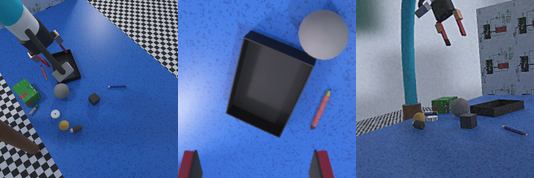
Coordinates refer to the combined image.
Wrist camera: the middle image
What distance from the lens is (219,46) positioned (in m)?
0.41

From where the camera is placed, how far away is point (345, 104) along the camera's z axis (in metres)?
0.40

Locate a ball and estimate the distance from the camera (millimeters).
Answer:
[323, 34], 277 millimeters

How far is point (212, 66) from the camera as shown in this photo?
17.40 inches

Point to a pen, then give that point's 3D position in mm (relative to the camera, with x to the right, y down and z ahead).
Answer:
[320, 110], at (92, 37, 407)

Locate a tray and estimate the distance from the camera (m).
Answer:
(267, 82), 0.418 m

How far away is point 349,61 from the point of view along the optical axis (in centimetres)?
35.3

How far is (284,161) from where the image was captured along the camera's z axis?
0.53 m
